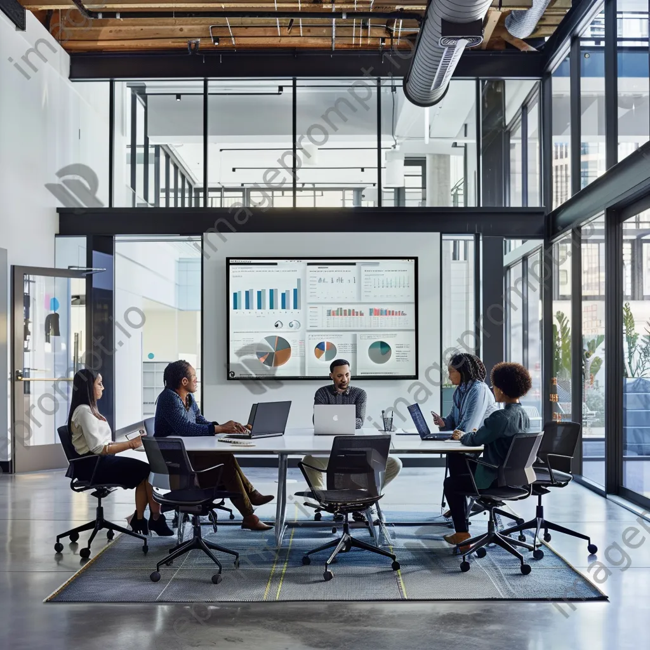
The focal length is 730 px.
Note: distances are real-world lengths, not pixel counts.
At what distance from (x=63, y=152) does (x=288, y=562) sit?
21.1 ft

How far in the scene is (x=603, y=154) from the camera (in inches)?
273

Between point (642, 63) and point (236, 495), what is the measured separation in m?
4.75

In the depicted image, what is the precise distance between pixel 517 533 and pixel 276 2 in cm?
586

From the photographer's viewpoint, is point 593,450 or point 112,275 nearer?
point 593,450

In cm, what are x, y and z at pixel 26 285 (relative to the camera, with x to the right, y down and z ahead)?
(-338, -44, 827)

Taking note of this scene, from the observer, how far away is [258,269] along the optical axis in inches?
344

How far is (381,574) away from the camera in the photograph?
180 inches

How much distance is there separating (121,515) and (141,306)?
8.26 metres

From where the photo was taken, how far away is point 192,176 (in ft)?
29.3

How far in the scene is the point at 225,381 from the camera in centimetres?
871

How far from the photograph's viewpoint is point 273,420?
18.6ft

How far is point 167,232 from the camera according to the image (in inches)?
351

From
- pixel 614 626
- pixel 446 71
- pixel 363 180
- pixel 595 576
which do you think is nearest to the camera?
pixel 614 626

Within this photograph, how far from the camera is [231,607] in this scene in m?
3.98

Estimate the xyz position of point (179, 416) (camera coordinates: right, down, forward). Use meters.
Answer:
(-1.07, 0.68, 5.40)

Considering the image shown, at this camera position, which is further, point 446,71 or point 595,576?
point 446,71

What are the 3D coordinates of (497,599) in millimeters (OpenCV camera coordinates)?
(966, 1533, 4086)

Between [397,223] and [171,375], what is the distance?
4270 mm

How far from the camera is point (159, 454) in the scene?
458 centimetres

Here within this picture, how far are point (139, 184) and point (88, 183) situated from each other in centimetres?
82

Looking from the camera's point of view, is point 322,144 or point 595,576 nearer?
point 595,576

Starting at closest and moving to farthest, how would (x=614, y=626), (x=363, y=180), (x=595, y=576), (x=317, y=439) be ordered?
(x=614, y=626) → (x=595, y=576) → (x=317, y=439) → (x=363, y=180)
